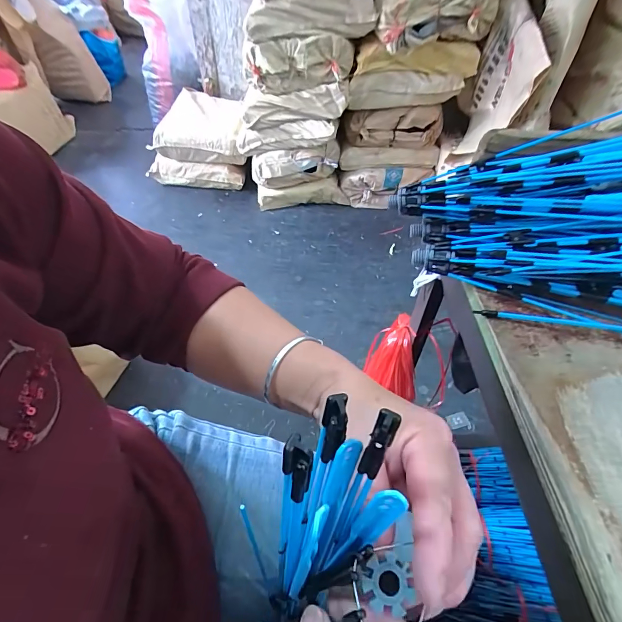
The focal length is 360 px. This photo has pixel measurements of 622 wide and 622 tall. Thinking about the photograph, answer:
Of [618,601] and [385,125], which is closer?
[618,601]

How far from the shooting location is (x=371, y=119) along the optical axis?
1.59 meters

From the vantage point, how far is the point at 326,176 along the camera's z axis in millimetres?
1883

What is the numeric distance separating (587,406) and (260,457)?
0.28 m

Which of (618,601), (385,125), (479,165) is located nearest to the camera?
(618,601)

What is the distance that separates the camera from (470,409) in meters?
1.11

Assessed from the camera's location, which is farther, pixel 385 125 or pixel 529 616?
pixel 385 125

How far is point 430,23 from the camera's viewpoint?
1.23m

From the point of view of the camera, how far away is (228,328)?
0.27 metres

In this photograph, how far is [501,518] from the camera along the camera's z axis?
0.74 metres

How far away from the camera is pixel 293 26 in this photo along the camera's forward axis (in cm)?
140.6

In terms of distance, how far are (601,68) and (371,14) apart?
854 millimetres

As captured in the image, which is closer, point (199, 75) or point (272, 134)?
point (272, 134)

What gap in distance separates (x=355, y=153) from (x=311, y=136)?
0.25 metres

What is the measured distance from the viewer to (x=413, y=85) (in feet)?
4.79

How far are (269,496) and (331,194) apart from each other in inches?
66.75

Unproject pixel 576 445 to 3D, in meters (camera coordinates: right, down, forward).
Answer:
(0.173, 0.088, 0.238)

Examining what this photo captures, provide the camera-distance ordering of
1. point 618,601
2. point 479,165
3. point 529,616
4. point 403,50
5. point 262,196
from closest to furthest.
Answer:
1. point 618,601
2. point 479,165
3. point 529,616
4. point 403,50
5. point 262,196

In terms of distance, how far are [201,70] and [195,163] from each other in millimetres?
813

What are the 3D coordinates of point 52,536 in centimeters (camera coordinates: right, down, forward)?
(-9.8, 8.6, 13.9)

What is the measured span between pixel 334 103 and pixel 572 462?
5.262 ft

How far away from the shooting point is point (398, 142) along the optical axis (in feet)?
5.52

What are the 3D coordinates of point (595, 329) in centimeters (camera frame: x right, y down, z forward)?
(23.5, 1.5, 30.1)
